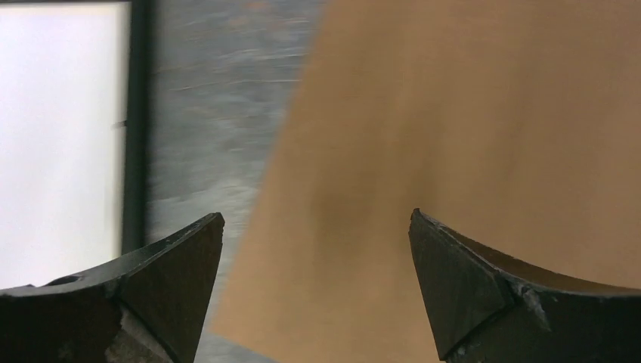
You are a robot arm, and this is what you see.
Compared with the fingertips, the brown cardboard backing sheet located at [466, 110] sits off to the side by 0.101 m right.
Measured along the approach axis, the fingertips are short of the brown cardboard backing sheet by 0.095 m.
